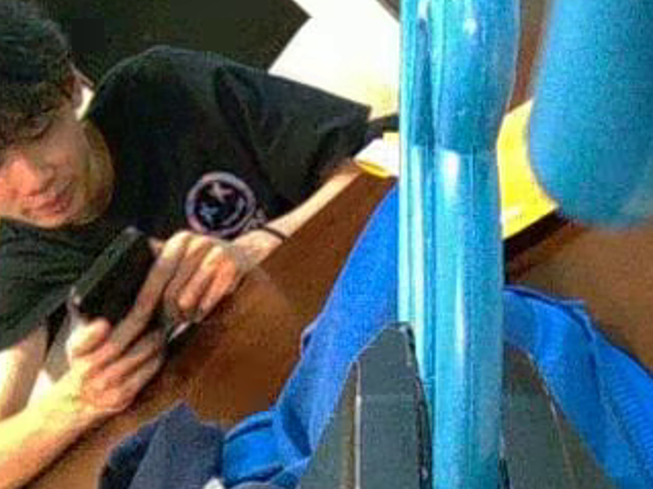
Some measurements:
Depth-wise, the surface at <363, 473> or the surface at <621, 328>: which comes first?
the surface at <363, 473>
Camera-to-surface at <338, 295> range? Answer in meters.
0.321 meters
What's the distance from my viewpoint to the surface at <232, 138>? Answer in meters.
0.946 meters
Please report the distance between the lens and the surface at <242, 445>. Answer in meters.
0.352 meters
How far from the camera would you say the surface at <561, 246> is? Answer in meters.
0.344 meters
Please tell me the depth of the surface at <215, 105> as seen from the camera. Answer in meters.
0.942 meters
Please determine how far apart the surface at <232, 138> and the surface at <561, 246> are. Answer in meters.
0.648 meters
